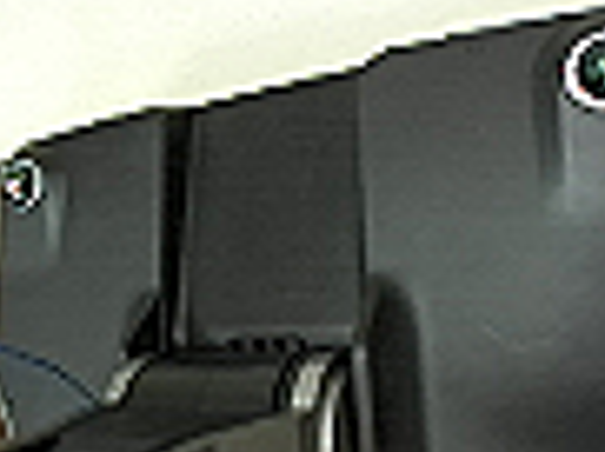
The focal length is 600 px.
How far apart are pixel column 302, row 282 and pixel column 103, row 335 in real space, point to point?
around 0.197 m
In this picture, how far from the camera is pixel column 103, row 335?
around 0.543 m
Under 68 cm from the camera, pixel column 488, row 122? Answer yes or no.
yes
